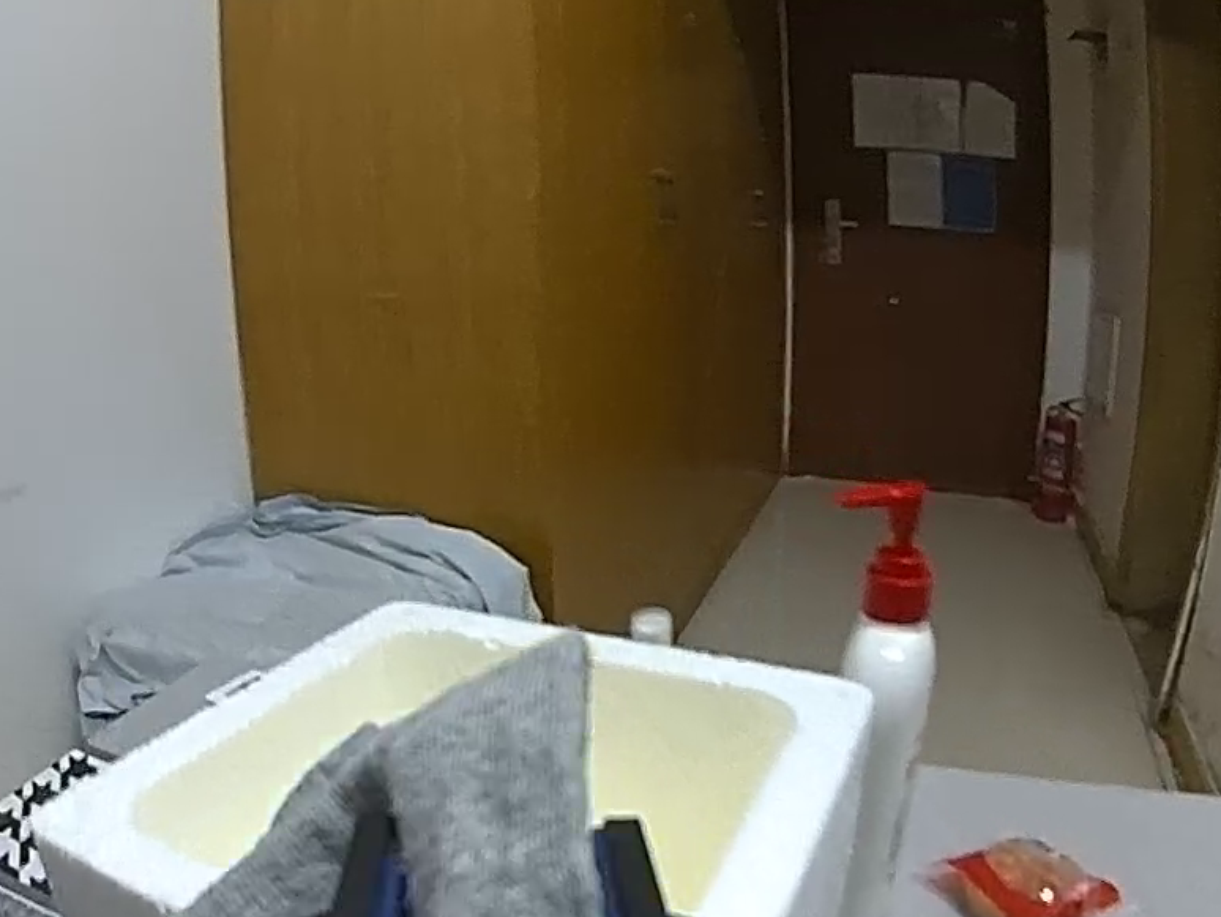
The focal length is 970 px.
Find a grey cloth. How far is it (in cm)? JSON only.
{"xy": [261, 584], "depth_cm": 146.8}
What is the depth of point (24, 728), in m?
1.32
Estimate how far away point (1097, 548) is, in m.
2.73
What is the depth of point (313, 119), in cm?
144.4
